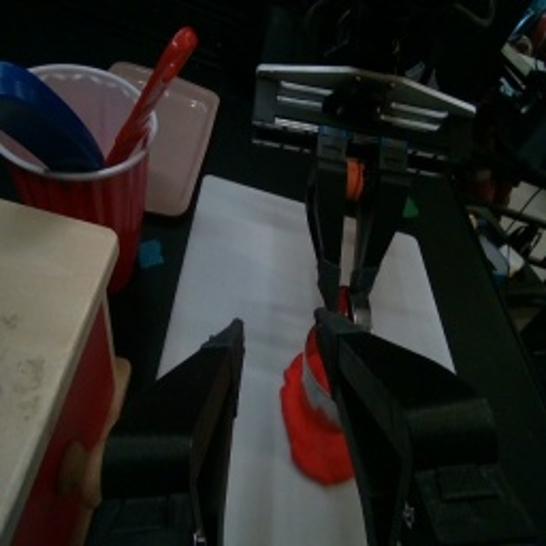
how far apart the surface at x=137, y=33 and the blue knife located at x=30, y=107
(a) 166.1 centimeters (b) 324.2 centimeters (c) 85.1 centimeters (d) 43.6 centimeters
(d)

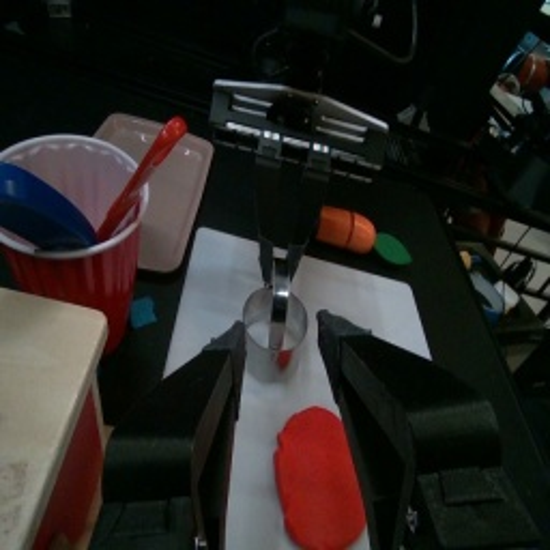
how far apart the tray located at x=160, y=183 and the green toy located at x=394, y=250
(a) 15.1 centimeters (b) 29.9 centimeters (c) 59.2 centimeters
(b)

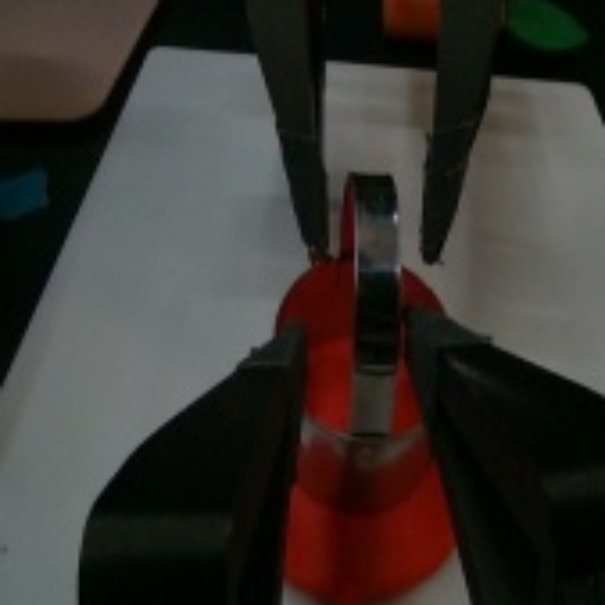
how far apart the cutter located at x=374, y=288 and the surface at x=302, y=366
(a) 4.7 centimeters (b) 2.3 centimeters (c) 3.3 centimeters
(b)

